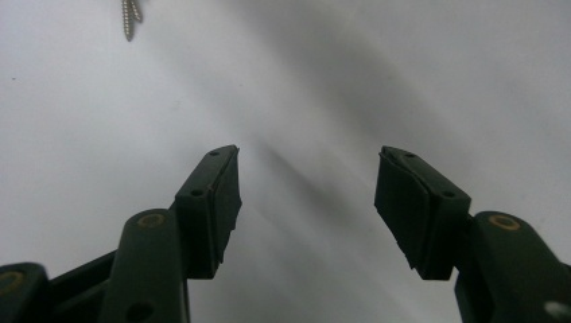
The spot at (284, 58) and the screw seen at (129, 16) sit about 0.064 m from each other.
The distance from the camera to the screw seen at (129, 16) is 0.116 m.
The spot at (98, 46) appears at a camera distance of 0.117 m.
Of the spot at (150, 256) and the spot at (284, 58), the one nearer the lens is the spot at (150, 256).
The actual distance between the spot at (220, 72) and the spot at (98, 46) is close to 0.049 m.
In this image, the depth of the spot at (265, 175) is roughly 0.123 m.
